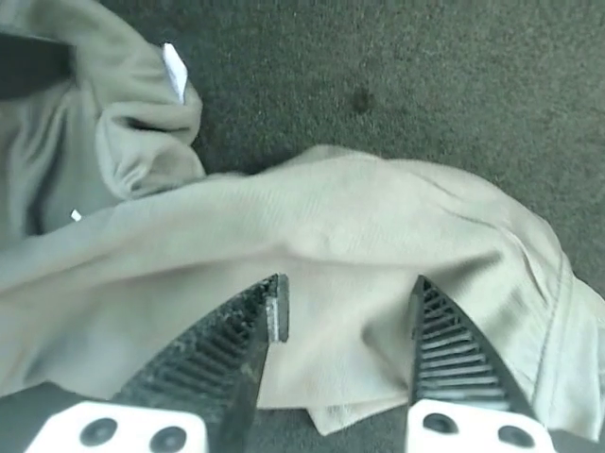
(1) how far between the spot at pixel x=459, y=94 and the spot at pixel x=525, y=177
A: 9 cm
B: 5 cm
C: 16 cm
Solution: B
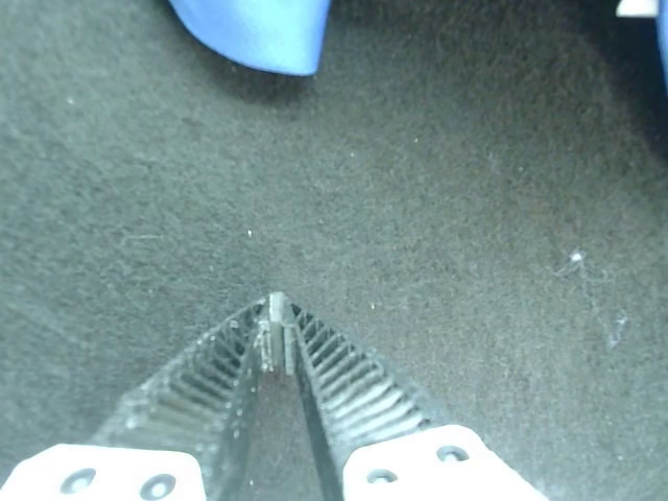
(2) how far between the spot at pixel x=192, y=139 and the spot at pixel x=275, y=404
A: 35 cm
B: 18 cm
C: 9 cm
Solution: C
